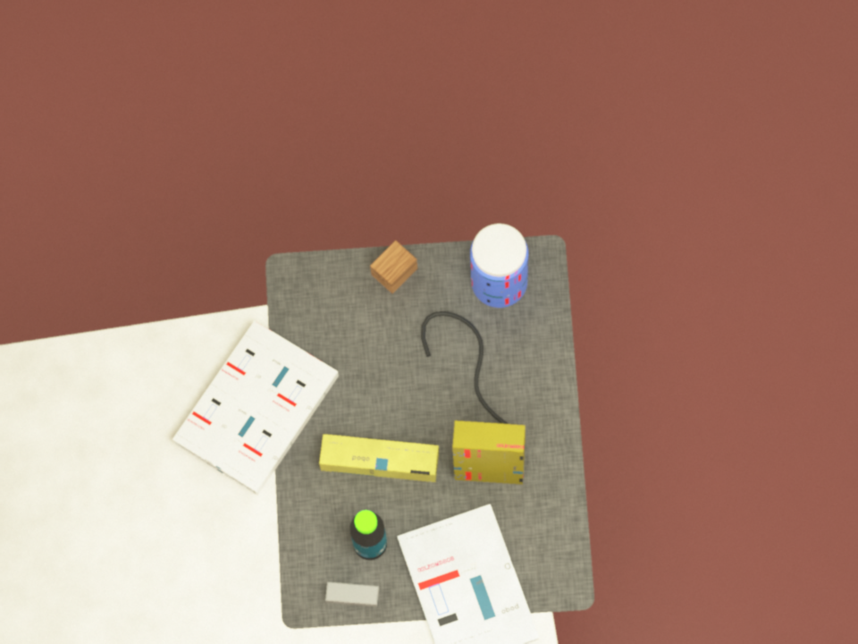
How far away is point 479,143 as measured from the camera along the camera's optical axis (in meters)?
5.050

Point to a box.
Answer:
(489, 452)

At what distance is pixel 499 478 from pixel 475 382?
15.4 cm

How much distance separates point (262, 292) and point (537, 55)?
0.684 m

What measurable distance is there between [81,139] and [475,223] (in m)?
0.748

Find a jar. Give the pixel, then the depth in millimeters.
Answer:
(499, 266), 3893 millimeters

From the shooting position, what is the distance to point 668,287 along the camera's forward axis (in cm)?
495.3

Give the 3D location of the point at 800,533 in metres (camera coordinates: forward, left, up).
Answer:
(4.804, -0.652, -0.371)

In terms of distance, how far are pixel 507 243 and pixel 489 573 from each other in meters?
0.470

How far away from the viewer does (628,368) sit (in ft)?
16.099

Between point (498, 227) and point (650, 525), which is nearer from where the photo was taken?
point (498, 227)

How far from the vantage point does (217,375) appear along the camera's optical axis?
398.5 centimetres

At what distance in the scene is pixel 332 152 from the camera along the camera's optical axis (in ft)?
16.576

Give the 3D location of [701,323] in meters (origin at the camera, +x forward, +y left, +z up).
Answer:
(4.930, -0.490, -0.002)

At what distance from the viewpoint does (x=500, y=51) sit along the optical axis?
510.7cm

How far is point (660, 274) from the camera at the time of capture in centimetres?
496.1

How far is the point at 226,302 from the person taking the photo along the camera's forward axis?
4966mm

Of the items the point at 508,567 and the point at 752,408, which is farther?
the point at 752,408
